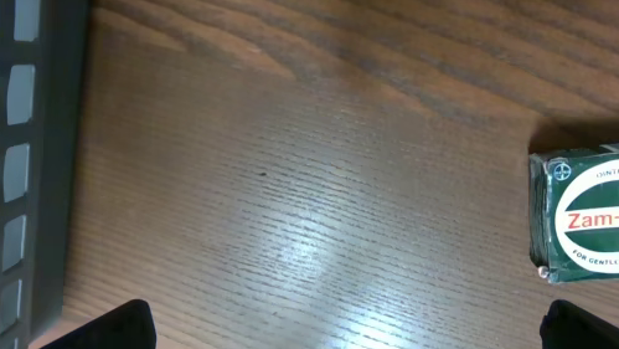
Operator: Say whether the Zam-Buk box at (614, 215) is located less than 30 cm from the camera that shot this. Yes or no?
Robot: Yes.
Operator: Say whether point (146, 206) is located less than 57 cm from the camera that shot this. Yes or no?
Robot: Yes.
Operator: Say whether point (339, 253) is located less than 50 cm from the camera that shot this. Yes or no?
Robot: Yes.
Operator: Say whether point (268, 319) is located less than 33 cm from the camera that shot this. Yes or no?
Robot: Yes.
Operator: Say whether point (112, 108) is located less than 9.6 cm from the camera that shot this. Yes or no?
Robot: No.
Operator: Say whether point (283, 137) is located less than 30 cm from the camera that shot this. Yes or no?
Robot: Yes.
